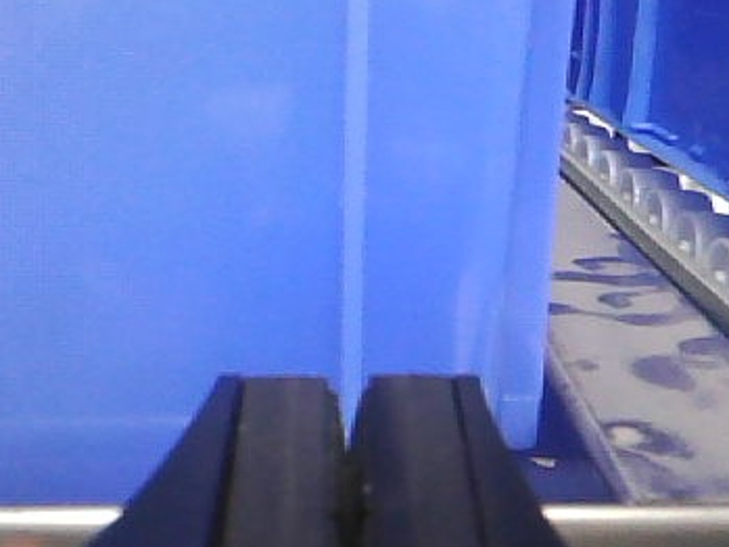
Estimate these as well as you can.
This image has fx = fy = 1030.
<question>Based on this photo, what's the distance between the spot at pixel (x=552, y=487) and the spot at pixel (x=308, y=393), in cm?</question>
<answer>13.4 centimetres</answer>
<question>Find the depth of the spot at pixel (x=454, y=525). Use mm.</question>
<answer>84 millimetres</answer>
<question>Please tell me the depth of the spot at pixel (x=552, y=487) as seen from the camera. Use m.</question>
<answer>0.224 metres</answer>
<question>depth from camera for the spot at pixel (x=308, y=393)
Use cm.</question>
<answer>10.2 centimetres</answer>
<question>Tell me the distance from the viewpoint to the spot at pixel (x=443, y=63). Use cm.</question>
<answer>18.0 centimetres</answer>
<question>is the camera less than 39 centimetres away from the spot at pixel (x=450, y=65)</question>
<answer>yes</answer>
